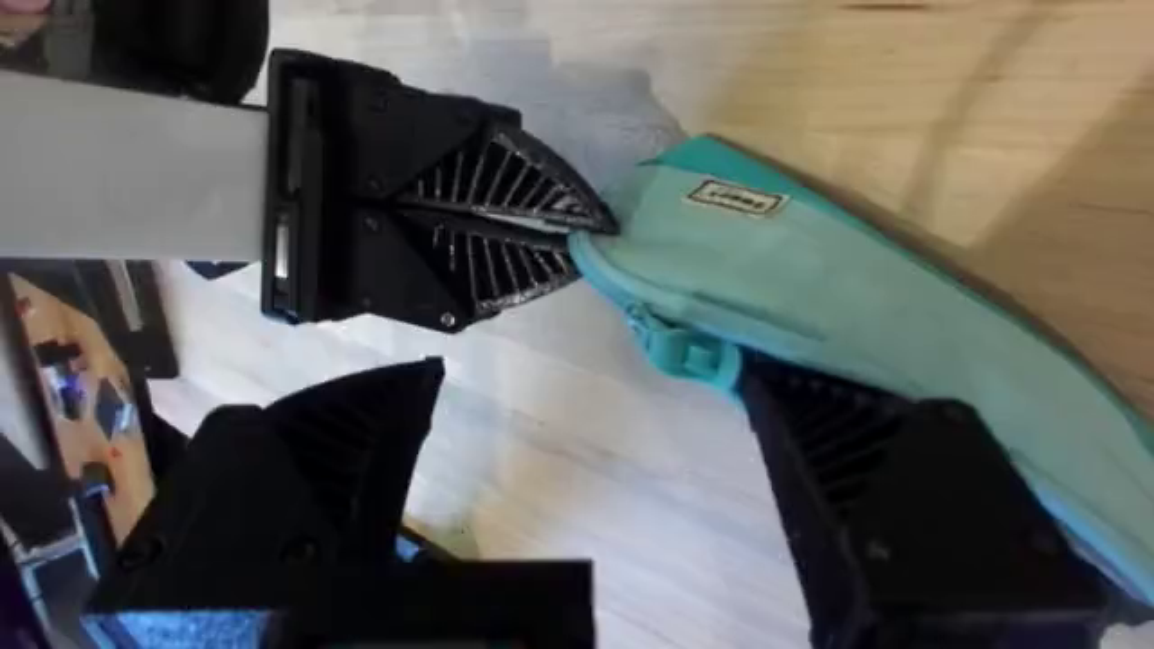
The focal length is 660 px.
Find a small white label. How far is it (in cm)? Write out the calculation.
Position in the image: (731, 199)
Edges: (694, 188), (779, 207)
Size in the image = √((779 - 694)² + (207 - 188)²) = 87 px
Real size ≈ 3.2 cm
Depth = focal length · real size / size in the image = 660 · 3.2 / 87 = 24.3 cm
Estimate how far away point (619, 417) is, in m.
0.366
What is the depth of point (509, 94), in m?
0.351
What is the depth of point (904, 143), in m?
0.245
